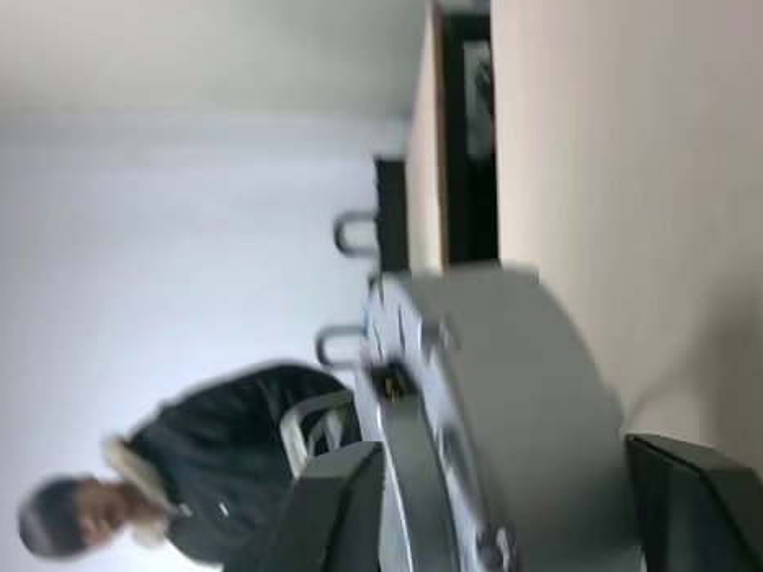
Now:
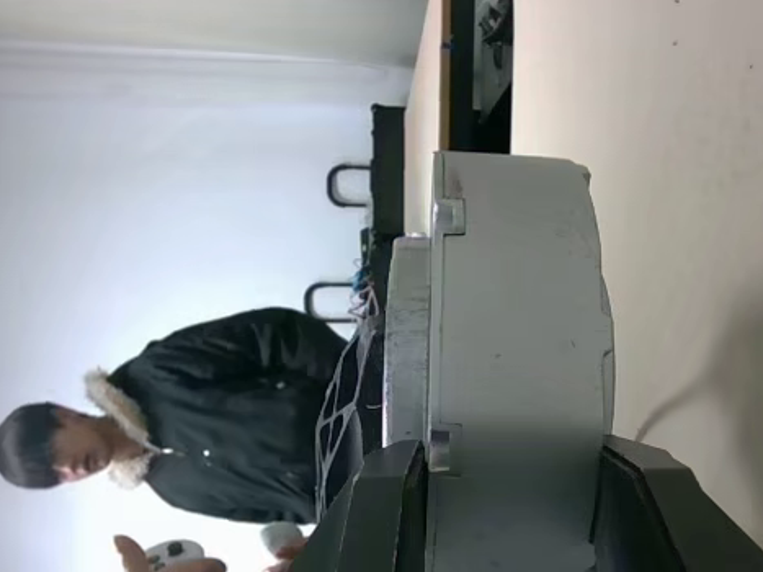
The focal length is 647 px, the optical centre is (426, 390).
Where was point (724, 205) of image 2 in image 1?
[673, 225]
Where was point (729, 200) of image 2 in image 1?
[676, 221]
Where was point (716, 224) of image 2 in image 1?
[668, 243]
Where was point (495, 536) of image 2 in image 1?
moved
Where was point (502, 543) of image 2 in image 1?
moved
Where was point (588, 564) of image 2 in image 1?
on the gripper
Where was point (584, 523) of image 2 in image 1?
on the gripper
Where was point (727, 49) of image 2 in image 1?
[667, 93]
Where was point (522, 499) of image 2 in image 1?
moved
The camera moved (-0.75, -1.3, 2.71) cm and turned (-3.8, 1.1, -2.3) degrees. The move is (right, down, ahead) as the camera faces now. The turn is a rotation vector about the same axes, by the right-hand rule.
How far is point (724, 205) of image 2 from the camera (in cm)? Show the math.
Same point in image 1: (673, 225)
Lens distortion: small
Without the rotation = (673, 225) rotated by (3.8, -1.1, 2.3) degrees = (671, 190)
Parallax in x = 671 - 724 = -53 px
Pixels from centre = 671 - 426 = 245 px
Depth = (focal length * move right - pixels from centre * move ahead) / parallax = (647 * (-0.75) - 245 * 2.71) / (-53) = (-485.25 - 663.95) / (-53) = -1149.2 / (-53) = 21.7 cm
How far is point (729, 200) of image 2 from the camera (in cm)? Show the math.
Same point in image 1: (676, 221)
Lens distortion: small
Without the rotation = (676, 221) rotated by (3.8, -1.1, 2.3) degrees = (674, 186)
Parallax in x = 674 - 729 = -55 px
Pixels from centre = 674 - 426 = 248 px
Depth = (focal length * move right - pixels from centre * move ahead) / parallax = (647 * (-0.75) - 248 * 2.71) / (-55) = (-485.25 - 672.08) / (-55) = -1157.33 / (-55) = 21.0 cm
